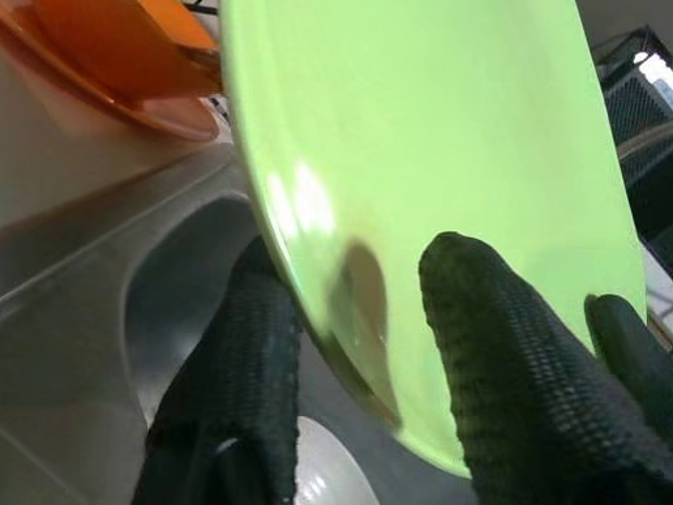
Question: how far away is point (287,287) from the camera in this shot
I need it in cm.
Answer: about 8.0 cm

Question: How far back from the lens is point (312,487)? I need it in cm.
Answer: about 48.3 cm

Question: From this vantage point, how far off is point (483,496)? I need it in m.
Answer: about 0.068 m

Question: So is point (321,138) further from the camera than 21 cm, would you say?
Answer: no

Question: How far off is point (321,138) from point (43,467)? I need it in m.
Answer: about 0.104 m

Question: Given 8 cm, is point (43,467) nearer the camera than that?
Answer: no

